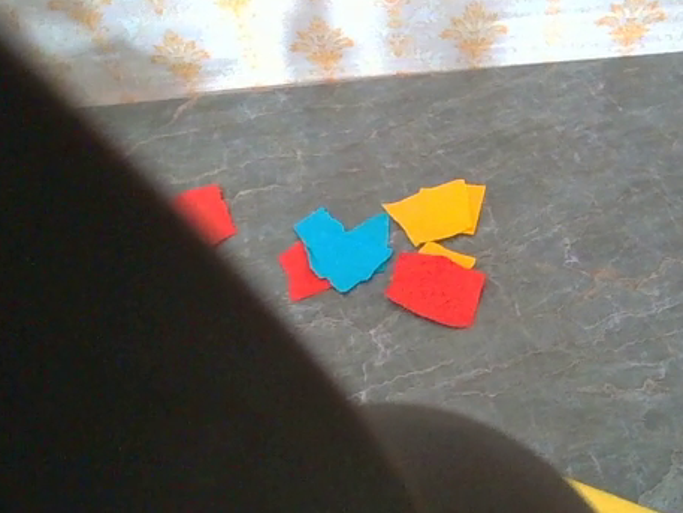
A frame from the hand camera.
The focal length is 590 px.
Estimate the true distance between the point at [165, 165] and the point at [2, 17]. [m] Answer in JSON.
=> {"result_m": 0.218}
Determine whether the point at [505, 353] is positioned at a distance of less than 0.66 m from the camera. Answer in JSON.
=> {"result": true}
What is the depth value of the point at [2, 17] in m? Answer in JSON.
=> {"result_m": 0.573}
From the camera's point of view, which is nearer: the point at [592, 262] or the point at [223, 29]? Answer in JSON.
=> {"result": "point at [592, 262]"}
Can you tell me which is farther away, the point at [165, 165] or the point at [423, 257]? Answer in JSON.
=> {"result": "point at [165, 165]"}
